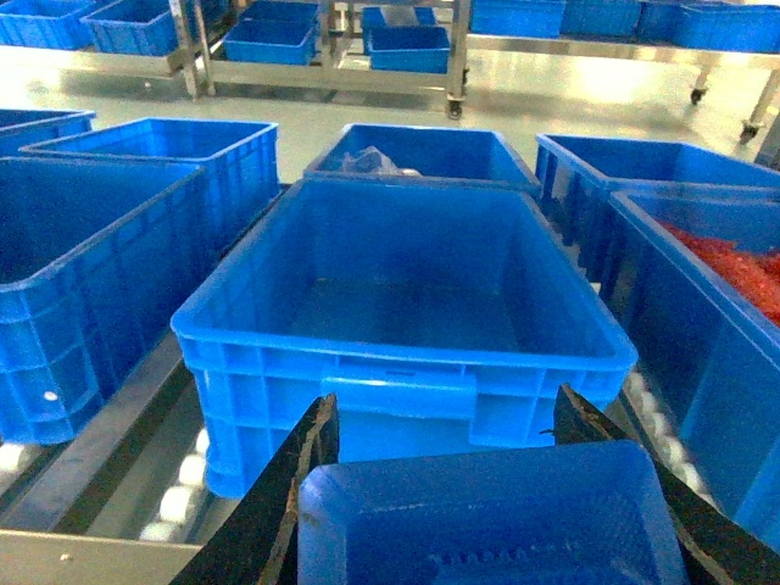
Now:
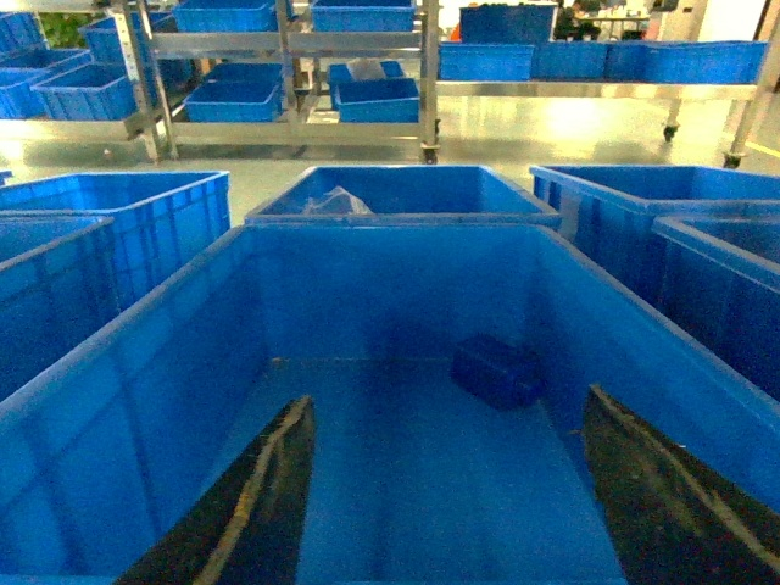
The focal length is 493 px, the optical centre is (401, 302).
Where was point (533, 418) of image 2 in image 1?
[502, 331]
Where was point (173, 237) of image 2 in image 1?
[238, 180]
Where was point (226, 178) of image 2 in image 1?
[275, 130]
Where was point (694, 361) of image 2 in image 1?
[577, 285]
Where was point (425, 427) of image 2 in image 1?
[426, 331]
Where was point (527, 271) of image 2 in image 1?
[510, 226]
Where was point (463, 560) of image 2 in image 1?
hidden
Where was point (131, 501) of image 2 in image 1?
hidden
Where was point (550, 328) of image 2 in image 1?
[519, 268]
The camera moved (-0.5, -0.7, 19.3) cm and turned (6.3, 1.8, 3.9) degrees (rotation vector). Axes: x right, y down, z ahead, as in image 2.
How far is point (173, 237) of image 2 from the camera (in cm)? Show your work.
In image 1: (238, 180)
Lens distortion: small
Corrected for the turn = (238, 180) rotated by (-6.3, -1.8, -3.9) degrees = (218, 247)
Parallax in x = 218 - 173 = 45 px
Pixels from centre = 218 - 401 = -183 px
Depth = (focal length × move right - pixels from centre × move ahead) / parallax = (493 × (-0.5) - (-183) × 19.3) / 45 = (-246.5 - (-3531.9)) / 45 = 3285.4 / 45 = 73.0 cm
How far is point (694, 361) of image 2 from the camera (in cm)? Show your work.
In image 1: (577, 285)
Lens distortion: small
Corrected for the turn = (577, 285) rotated by (-6.3, -1.8, -3.9) degrees = (560, 328)
Parallax in x = 560 - 694 = -134 px
Pixels from centre = 560 - 401 = 159 px
Depth = (focal length × move right - pixels from centre × move ahead) / parallax = (493 × (-0.5) - 159 × 19.3) / (-134) = (-246.5 - 3068.7) / (-134) = -3315.2 / (-134) = 24.7 cm
